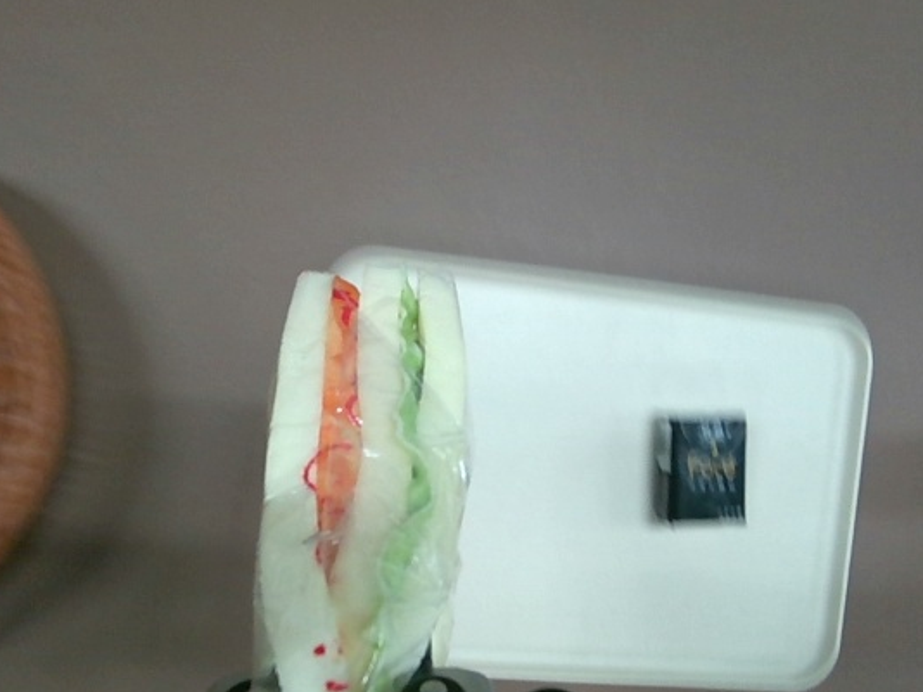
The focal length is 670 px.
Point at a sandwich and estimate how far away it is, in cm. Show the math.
Position in the image: (367, 471)
Opposite edges: (261, 532), (456, 549)
Size in the image = sqrt((456 - 261)**2 + (549 - 532)**2) = 196 px
True size ~ 4.1 cm
Depth = focal length * true size / size in the image = 670 * 4.1 / 196 = 14.0 cm
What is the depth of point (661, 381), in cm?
45.9
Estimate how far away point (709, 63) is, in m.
0.46
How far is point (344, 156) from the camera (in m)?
0.43
